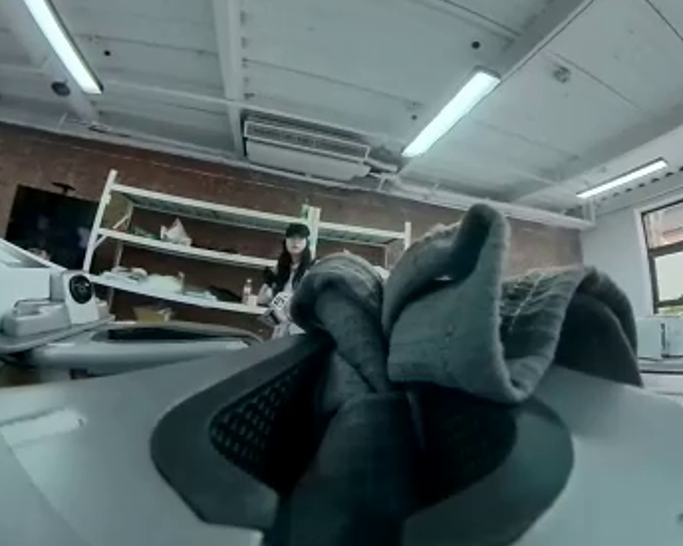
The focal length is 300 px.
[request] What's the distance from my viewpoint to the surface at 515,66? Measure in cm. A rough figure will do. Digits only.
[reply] 144
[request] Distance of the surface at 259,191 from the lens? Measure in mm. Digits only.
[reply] 3459
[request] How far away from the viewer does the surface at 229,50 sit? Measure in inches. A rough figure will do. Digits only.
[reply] 67
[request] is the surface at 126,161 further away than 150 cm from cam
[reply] Yes
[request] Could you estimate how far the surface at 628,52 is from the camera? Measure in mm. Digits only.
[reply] 1221
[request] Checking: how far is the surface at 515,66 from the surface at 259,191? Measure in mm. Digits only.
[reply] 2950
